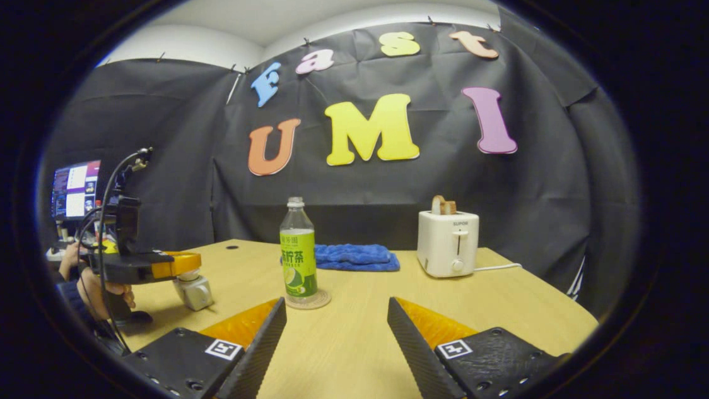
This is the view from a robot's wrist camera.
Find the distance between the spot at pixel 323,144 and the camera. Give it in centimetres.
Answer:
81 centimetres
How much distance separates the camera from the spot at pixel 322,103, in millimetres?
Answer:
845 millimetres
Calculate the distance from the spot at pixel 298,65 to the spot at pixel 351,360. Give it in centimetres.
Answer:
144 centimetres
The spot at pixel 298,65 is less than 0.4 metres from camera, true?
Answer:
no
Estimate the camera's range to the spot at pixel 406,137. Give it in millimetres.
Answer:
681 millimetres
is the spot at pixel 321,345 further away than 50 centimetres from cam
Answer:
no
